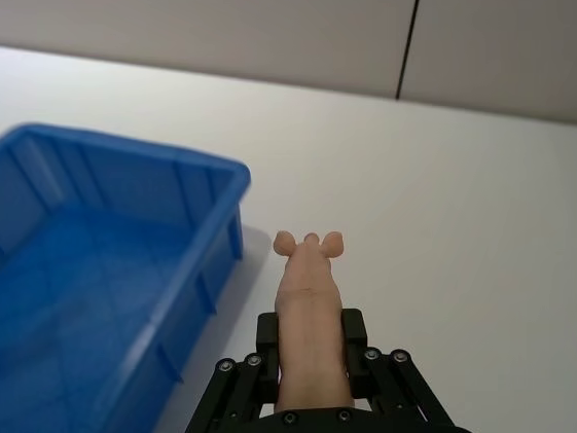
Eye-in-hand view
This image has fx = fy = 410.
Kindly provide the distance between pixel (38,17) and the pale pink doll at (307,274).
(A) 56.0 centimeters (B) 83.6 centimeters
A
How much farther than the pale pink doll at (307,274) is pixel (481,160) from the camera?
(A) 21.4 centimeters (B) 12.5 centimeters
A
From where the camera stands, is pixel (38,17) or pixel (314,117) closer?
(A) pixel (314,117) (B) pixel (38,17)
A
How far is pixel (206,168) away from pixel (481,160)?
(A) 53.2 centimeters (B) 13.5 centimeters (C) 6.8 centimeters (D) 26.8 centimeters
D
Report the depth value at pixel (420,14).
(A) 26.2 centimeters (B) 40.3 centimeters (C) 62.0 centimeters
B
